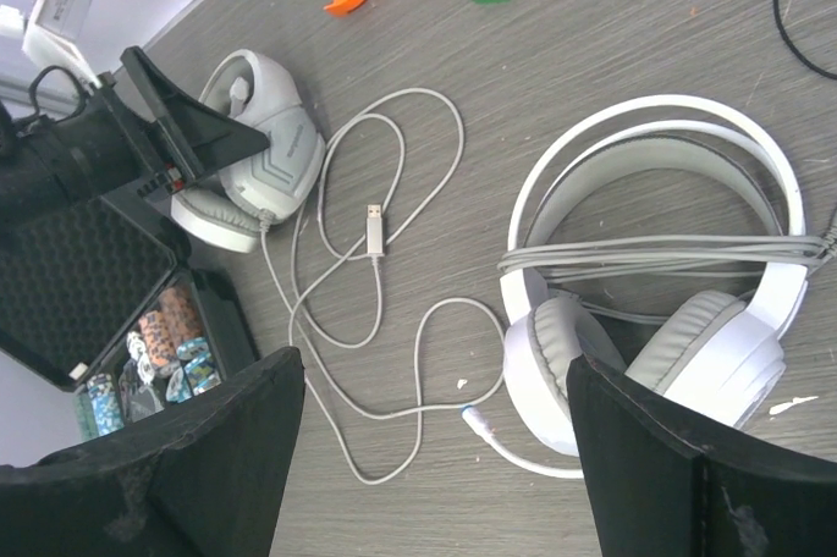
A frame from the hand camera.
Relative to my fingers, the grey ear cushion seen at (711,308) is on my right.
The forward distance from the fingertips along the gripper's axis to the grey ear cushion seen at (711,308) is 88 mm.
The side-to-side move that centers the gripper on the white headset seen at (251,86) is 176 mm to the left.
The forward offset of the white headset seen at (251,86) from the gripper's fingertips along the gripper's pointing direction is 387 mm.
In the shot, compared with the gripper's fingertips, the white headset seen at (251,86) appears higher.
